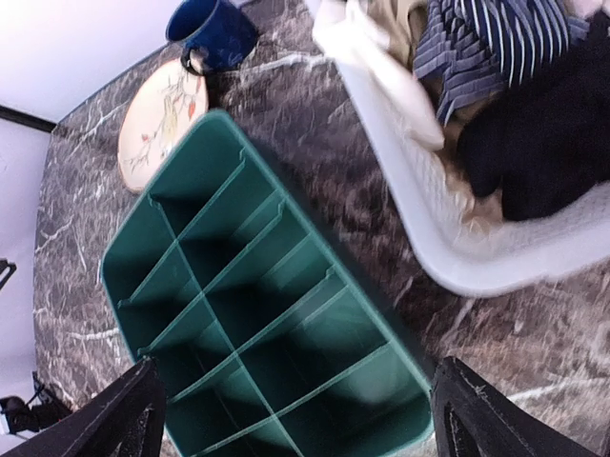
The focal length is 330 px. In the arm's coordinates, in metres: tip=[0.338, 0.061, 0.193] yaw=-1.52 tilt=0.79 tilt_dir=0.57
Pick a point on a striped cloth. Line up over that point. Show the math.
Striped cloth: pixel (486, 47)
Spot straight below the gripper: (398, 333)
Offset right in the image ≈ 0.089 m
Offset up in the image ≈ 0.160 m
Image right, in the arm's axes = (cos(yaw), sin(yaw)) = (cos(-1.52), sin(-1.52)) = (0.051, -0.999)
Image up, in the arm's axes = (-sin(yaw), cos(yaw)) = (0.999, 0.051)
Move = offset right · image right + offset up · image up = 0.089 · (0.051, -0.999) + 0.160 · (0.999, 0.051) = (0.164, -0.081) m
New position = tip + move = (0.338, 0.061) + (0.164, -0.081) = (0.502, -0.020) m
Distance to move = √(0.164² + (-0.081)²) = 0.183 m
Lined up already (within 0.02 m)? 0.183 ≥ 0.02, so no
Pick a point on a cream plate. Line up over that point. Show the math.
Cream plate: pixel (170, 100)
Spot straight below the gripper: (398, 333)
Offset right in the image ≈ -0.285 m
Offset up in the image ≈ 0.305 m
Image right, in the arm's axes = (cos(yaw), sin(yaw)) = (cos(-1.52), sin(-1.52)) = (0.051, -0.999)
Image up, in the arm's axes = (-sin(yaw), cos(yaw)) = (0.999, 0.051)
Move = offset right · image right + offset up · image up = -0.285 · (0.051, -0.999) + 0.305 · (0.999, 0.051) = (0.290, 0.300) m
New position = tip + move = (0.338, 0.061) + (0.290, 0.300) = (0.628, 0.361) m
Distance to move = √(0.290² + 0.300²) = 0.417 m
Lined up already (within 0.02 m)? 0.417 ≥ 0.02, so no
